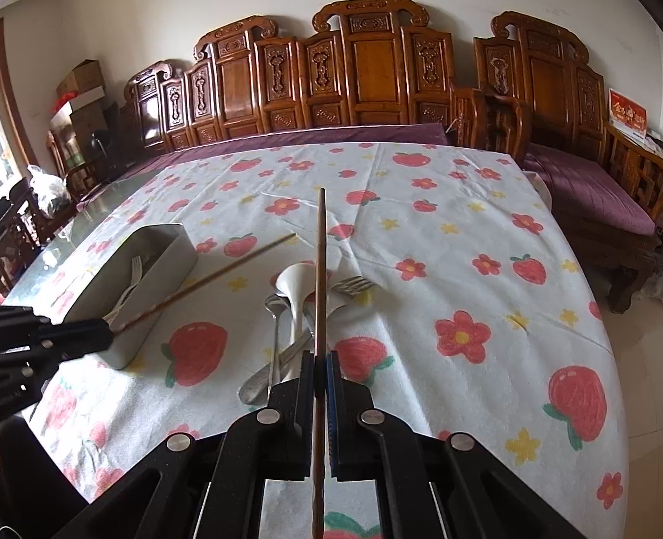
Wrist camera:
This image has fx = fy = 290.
The camera depth at the point at (385, 186) is 46 centimetres.
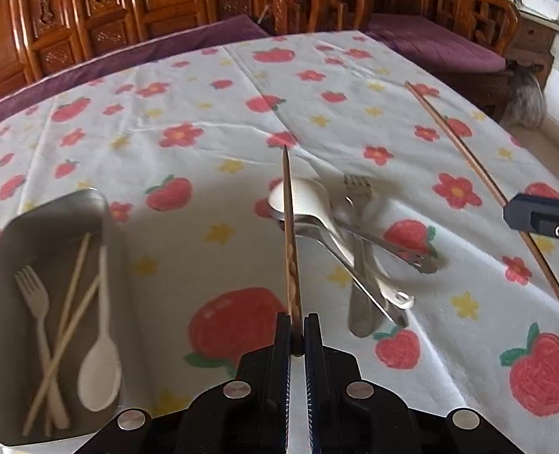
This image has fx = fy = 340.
The camera depth at the point at (542, 239) is 28 centimetres.
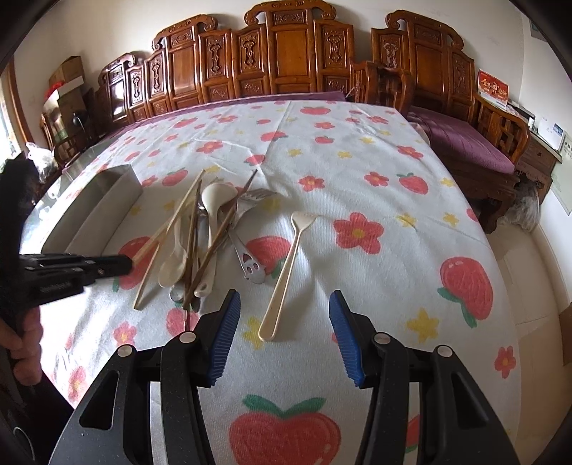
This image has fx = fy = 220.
The camera depth at the point at (327, 212) is 25 centimetres.
